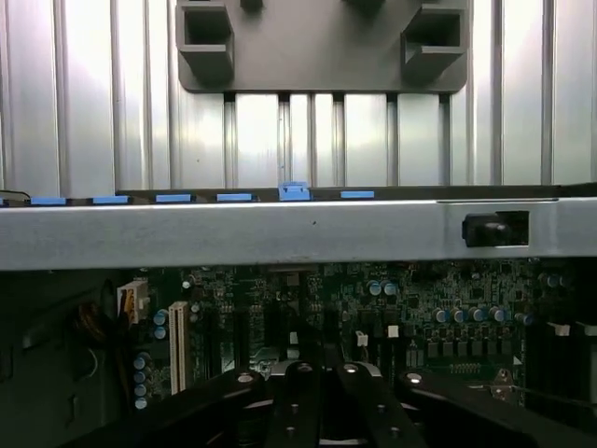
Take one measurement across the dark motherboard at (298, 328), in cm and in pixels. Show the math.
Physical size ≈ 28.1 cm
Endpoints: (134, 339), (538, 314)
Size in pixels = √((538 - 134)² + (339 - 314)²) = 405 px
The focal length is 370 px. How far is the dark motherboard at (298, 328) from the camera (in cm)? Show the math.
Depth = focal length × physical size / size in pixels = 370 × 28.1 / 405 = 25.7 cm
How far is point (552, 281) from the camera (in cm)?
25.1
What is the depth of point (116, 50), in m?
0.263
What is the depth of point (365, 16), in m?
0.264
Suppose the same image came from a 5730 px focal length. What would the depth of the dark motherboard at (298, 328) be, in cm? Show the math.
Depth = focal length × physical size / size in pixels = 5730 × 28.1 / 405 = 397.6 cm
